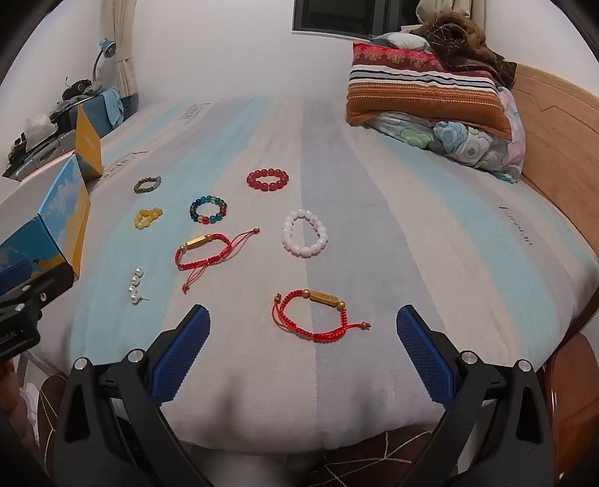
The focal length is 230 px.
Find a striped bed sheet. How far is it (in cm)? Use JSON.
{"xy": [493, 268], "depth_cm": 27.9}
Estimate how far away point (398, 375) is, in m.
0.174
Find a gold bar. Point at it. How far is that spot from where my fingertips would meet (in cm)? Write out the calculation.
Where the fingertips would meet: at (307, 307), depth ≈ 12.9 cm
Gold bar: at (317, 296), depth ≈ 22.7 cm
Ahead = object depth − fingertip depth = 22.7 − 12.9 = 9.8 cm
Right of the fingertips ≈ 1.1 cm
Down from the fingertips ≈ 1.6 cm
Total distance = √(ahead² + right² + down²) = √(9.8² + 1.1² + 1.6²) = 10.0 cm
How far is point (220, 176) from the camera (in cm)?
41.3
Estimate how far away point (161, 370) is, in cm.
5.9
